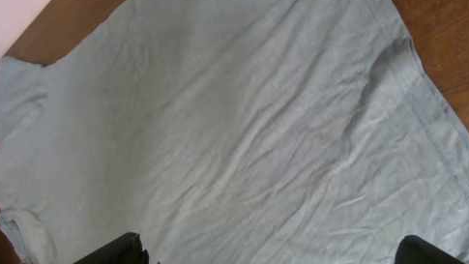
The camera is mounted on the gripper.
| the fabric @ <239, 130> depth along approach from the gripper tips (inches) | 10.3 |
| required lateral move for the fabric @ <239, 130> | left |
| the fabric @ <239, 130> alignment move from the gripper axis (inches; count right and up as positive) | (-1.5, -2.9) |
